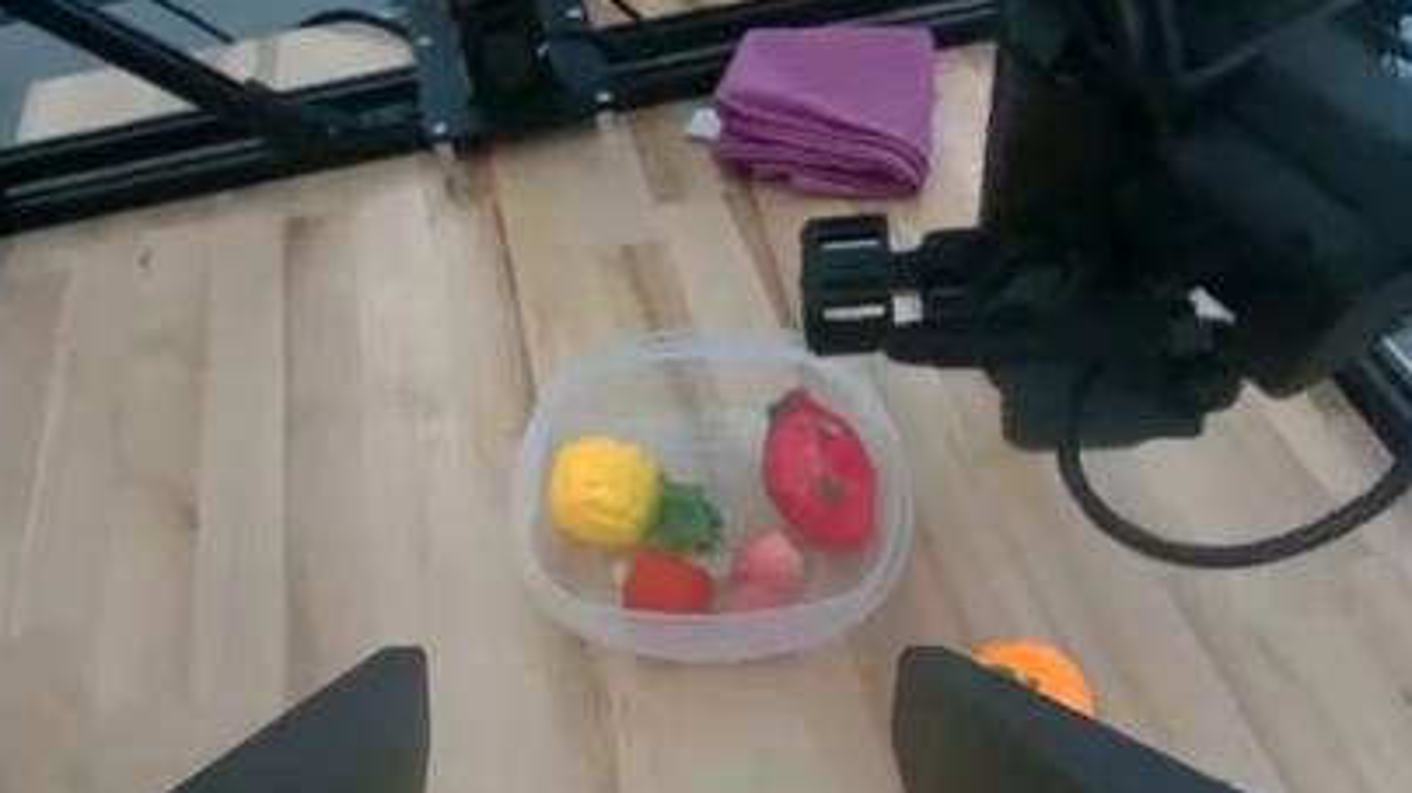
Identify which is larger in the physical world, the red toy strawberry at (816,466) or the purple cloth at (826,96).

The purple cloth

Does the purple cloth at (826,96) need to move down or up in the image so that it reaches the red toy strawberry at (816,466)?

Down

